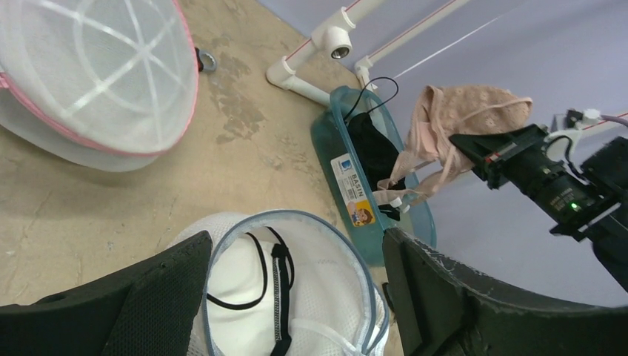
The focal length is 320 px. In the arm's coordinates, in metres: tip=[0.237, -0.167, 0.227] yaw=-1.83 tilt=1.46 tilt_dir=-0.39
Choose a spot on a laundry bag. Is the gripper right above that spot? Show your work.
Laundry bag: at (98, 66)
Going straight down, the gripper lands at: (114, 300)
Error right in the image ≈ -0.092 m
Error up in the image ≈ 0.121 m
Image right, in the arm's axes = (cos(yaw), sin(yaw)) = (cos(-1.83), sin(-1.83)) = (-0.256, -0.967)
Image up, in the arm's axes = (-sin(yaw), cos(yaw)) = (0.967, -0.256)
Move = error right × image right + error up × image up = -0.092 × (-0.256, -0.967) + 0.121 × (0.967, -0.256) = (0.141, 0.058) m
New position = tip + move = (0.237, -0.167) + (0.141, 0.058) = (0.378, -0.109) m
Distance to move = √(0.141² + 0.058²) = 0.152 m
Lined up (within 0.02 m)? 0.152 ≥ 0.02, so no
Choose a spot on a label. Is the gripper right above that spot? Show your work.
Label: at (345, 173)
Going straight down, the gripper lands at: (114, 300)
Error right in the image ≈ 0.275 m
Error up in the image ≈ 0.246 m
Image right, in the arm's axes = (cos(yaw), sin(yaw)) = (cos(-1.83), sin(-1.83)) = (-0.256, -0.967)
Image up, in the arm's axes = (-sin(yaw), cos(yaw)) = (0.967, -0.256)
Move = error right × image right + error up × image up = 0.275 × (-0.256, -0.967) + 0.246 × (0.967, -0.256) = (0.167, -0.329) m
New position = tip + move = (0.237, -0.167) + (0.167, -0.329) = (0.404, -0.496) m
Distance to move = √(0.167² + (-0.329)²) = 0.369 m
Lined up (within 0.02 m)? 0.369 ≥ 0.02, so no
